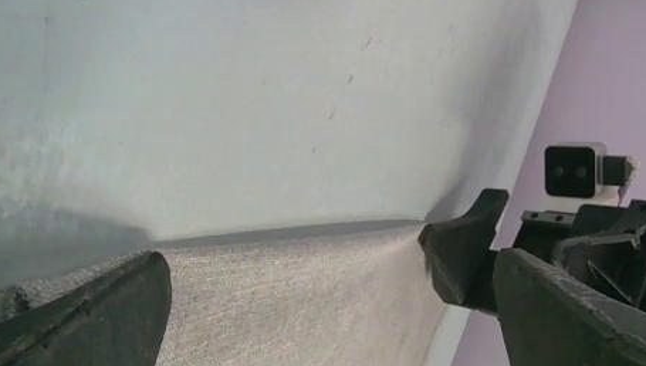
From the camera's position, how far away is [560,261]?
0.33 m

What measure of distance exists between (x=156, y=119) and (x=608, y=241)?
31.2cm

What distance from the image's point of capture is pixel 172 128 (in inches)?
5.51

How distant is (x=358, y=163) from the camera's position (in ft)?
0.84

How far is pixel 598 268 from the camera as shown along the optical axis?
360 millimetres

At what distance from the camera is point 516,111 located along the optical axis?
590 mm

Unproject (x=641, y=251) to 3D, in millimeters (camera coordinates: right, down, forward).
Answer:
(203, 44, 386)

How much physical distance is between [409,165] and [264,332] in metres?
0.14

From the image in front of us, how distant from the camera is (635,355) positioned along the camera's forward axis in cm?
8.3

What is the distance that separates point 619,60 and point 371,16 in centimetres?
70.4

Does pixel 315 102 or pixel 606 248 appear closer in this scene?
pixel 315 102

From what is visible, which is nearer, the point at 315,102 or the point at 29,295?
the point at 29,295

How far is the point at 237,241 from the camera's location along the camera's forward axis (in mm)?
185

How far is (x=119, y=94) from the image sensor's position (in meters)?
0.12

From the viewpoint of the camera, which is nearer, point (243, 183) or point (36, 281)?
point (36, 281)

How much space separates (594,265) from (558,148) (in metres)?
0.14

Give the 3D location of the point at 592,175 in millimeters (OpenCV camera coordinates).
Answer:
(203, -6, 457)

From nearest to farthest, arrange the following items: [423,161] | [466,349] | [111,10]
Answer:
[111,10], [423,161], [466,349]

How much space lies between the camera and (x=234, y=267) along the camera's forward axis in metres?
0.19

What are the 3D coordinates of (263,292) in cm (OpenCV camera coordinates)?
(-2.1, 3.8, 21.2)

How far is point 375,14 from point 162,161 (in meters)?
0.11

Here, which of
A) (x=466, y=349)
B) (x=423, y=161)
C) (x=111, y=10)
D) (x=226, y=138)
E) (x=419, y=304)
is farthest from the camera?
(x=466, y=349)

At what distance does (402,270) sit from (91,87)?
0.29 m
